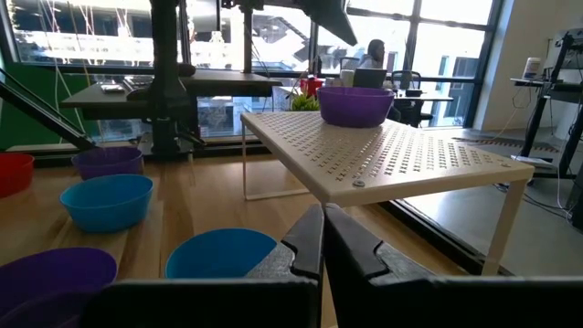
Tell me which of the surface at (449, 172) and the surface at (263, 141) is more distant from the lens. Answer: surface at (263, 141)
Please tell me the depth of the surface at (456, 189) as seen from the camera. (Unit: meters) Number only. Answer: 0.257
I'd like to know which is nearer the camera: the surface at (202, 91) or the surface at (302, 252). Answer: surface at (302, 252)
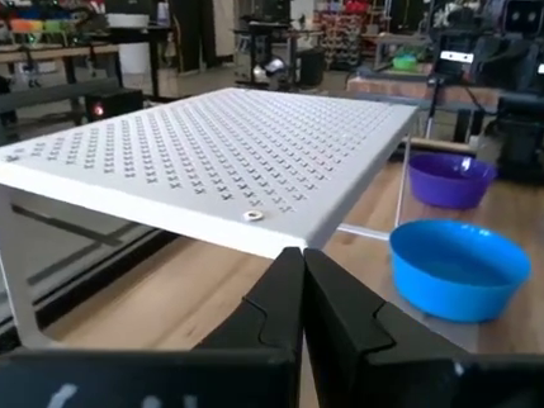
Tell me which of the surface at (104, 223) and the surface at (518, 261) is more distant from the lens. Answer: surface at (104, 223)
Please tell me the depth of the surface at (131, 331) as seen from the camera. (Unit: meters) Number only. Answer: 0.334
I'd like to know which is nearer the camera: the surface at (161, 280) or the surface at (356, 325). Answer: surface at (356, 325)
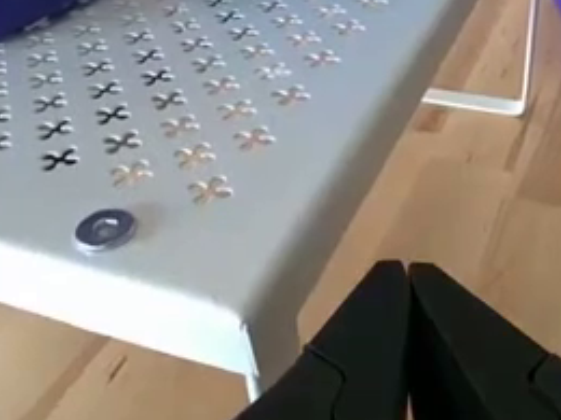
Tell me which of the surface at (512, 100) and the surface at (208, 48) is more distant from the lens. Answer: surface at (512, 100)
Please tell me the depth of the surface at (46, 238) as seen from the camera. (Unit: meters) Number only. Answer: 0.123
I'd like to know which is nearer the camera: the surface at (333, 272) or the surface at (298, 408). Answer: surface at (298, 408)
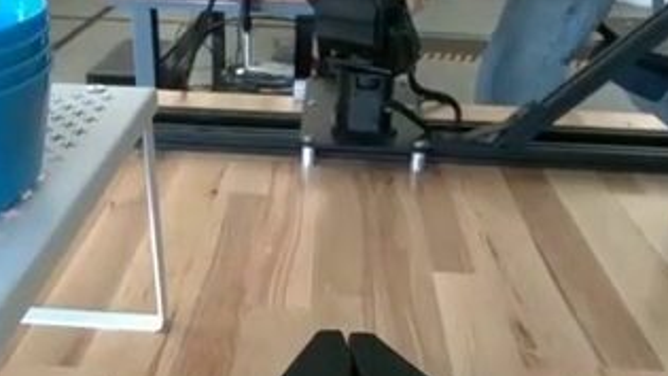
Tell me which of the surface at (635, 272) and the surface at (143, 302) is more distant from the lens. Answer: surface at (635, 272)
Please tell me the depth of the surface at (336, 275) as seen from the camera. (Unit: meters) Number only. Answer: 0.505
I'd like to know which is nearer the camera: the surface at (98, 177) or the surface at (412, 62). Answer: surface at (98, 177)
